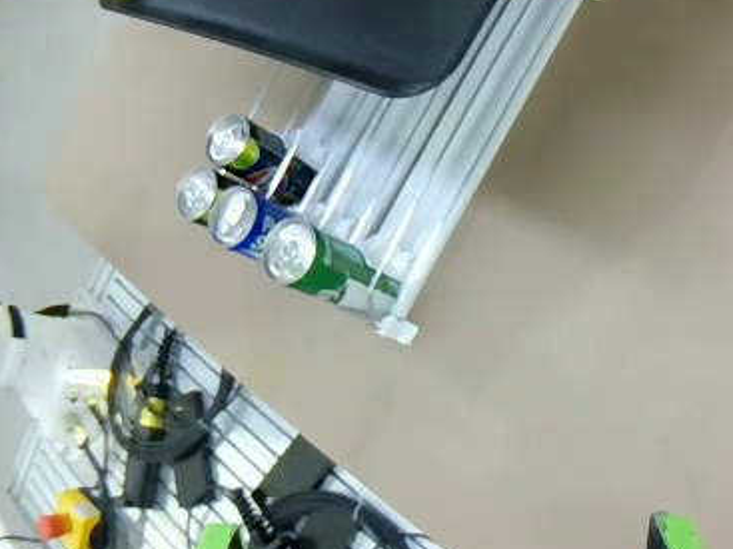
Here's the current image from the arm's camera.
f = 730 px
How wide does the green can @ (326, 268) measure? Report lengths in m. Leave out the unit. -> 0.046
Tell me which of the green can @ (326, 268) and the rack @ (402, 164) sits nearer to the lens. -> green can
